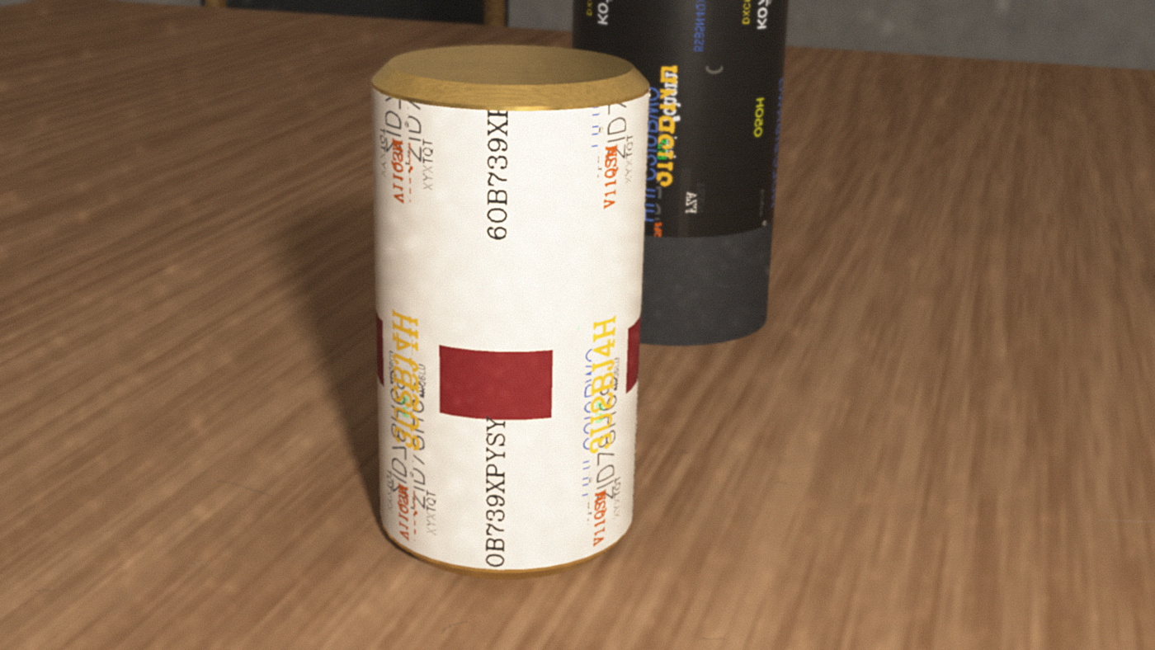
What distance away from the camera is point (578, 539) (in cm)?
36.4

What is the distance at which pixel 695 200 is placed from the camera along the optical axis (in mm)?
511

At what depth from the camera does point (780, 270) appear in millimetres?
619

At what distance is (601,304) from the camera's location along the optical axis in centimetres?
34.7

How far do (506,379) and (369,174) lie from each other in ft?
1.43

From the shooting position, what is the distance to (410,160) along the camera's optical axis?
33.5 centimetres

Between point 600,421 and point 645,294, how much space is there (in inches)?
6.70

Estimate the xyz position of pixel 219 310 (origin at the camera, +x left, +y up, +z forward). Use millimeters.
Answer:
(133, 5, 553)

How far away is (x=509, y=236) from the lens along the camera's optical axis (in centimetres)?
33.2

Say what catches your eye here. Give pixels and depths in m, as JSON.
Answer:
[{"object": "can", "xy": [508, 303], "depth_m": 0.338}]

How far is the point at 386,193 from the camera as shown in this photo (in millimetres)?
345

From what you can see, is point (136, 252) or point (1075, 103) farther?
point (1075, 103)

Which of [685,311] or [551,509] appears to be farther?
[685,311]

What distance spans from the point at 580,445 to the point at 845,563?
78 millimetres

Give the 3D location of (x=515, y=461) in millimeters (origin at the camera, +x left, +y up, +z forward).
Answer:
(15, -32, 351)

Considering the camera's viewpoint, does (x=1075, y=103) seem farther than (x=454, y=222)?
Yes

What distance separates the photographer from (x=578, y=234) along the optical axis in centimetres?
33.7

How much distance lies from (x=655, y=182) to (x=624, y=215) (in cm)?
16.5
